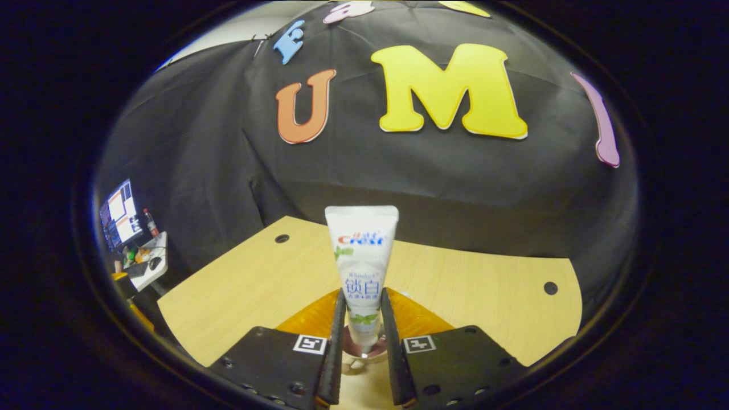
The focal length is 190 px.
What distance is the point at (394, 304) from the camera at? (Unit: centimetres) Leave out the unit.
11.7

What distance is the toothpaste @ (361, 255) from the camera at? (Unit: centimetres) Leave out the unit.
10.2

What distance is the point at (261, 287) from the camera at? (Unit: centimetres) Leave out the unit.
41.9

